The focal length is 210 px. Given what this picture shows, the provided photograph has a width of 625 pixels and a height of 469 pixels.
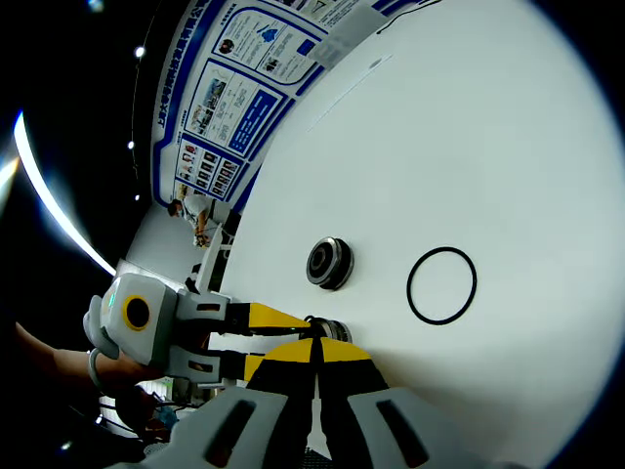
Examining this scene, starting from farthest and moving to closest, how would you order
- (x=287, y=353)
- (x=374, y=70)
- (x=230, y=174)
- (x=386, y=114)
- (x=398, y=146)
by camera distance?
(x=230, y=174) > (x=374, y=70) > (x=386, y=114) > (x=398, y=146) > (x=287, y=353)

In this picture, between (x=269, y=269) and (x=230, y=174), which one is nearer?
(x=269, y=269)

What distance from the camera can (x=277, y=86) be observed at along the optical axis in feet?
5.636

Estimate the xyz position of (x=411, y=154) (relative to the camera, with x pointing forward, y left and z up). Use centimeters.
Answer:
(15.3, -8.2, 7.4)

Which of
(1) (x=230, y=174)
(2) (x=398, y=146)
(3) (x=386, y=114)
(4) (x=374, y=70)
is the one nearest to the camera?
(2) (x=398, y=146)

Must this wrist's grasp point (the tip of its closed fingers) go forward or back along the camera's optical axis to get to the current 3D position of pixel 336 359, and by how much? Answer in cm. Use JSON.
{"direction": "back", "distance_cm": 4.4}

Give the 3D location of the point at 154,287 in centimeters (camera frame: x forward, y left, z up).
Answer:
(13.0, 13.3, -3.8)

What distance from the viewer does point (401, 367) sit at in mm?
95

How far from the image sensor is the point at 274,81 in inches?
65.47

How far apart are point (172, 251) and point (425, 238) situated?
4.876m

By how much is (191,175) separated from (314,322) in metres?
3.705

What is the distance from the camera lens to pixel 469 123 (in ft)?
0.353

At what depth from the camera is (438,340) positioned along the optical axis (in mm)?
85

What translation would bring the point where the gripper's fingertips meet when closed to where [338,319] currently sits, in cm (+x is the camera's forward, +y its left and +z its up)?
(2.9, -1.3, 0.1)

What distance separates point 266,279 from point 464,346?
0.920 ft

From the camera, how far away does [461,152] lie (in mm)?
111

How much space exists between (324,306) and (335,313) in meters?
0.017

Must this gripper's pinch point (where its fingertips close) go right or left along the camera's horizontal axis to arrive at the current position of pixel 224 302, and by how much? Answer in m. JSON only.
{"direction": "left", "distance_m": 0.080}

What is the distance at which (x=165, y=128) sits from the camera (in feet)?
6.822

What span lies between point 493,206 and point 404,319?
8.5 centimetres

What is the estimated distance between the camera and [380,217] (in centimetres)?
16.1

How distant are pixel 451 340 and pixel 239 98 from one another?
2.589 meters

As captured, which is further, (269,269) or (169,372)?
(269,269)

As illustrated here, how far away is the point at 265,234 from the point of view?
1.343ft

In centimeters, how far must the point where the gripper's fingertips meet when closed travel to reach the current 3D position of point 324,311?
4.6

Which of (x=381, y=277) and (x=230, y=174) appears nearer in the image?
(x=381, y=277)

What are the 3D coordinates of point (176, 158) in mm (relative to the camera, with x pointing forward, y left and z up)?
(2596, 2264, 1339)
